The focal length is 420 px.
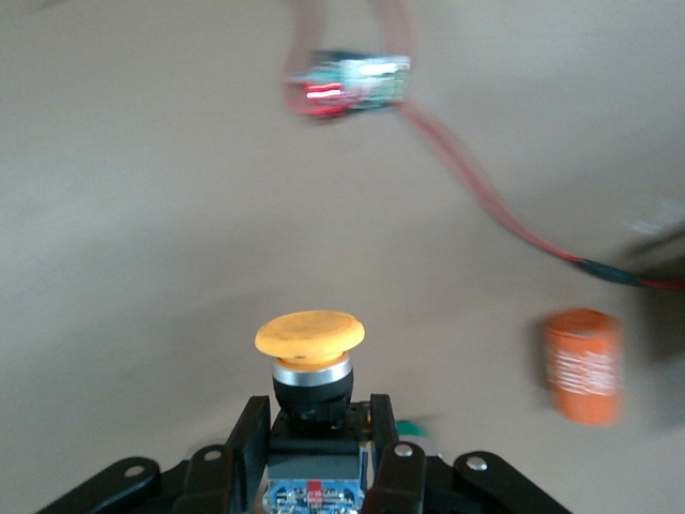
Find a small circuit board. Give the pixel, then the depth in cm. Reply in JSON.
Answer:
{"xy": [358, 84], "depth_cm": 27.1}

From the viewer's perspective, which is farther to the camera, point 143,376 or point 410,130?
point 143,376

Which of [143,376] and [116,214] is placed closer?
[116,214]

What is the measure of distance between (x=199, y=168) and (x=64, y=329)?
159 millimetres

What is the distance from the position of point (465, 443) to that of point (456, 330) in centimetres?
10.9

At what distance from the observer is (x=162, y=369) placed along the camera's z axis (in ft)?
1.053

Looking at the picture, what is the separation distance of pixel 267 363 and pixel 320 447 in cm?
19.5

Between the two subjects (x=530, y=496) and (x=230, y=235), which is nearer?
(x=530, y=496)

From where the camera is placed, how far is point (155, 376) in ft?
1.055

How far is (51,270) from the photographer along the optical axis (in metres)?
0.295

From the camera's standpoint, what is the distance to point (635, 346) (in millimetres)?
352

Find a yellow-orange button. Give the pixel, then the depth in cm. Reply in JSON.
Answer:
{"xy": [308, 333], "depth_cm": 14.6}

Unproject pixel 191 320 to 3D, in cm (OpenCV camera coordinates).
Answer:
(-11.7, 4.5, 31.3)

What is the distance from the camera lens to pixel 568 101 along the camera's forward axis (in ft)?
0.966

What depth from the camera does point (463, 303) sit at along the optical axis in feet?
1.076

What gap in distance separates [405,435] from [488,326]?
111 millimetres

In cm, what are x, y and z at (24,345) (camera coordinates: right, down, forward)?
(-24.0, 6.2, 30.7)

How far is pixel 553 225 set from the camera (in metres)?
0.317

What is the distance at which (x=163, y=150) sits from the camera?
0.281 metres
